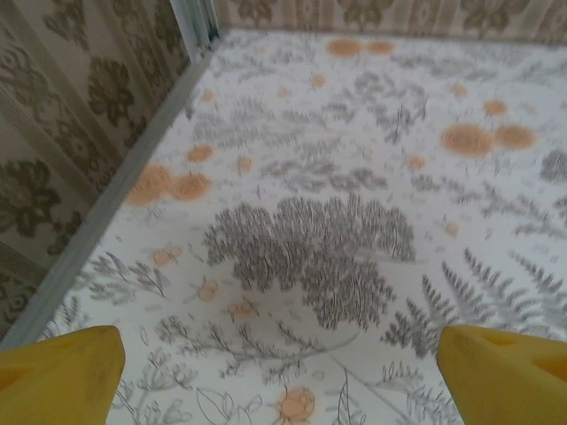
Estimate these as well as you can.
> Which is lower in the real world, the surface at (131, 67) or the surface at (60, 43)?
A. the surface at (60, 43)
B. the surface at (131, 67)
B. the surface at (131, 67)
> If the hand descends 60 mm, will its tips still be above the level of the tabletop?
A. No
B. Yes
B. Yes
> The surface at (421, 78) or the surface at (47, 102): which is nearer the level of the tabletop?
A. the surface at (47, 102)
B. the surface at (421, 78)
B. the surface at (421, 78)
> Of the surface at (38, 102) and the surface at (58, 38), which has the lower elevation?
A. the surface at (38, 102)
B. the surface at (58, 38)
A. the surface at (38, 102)
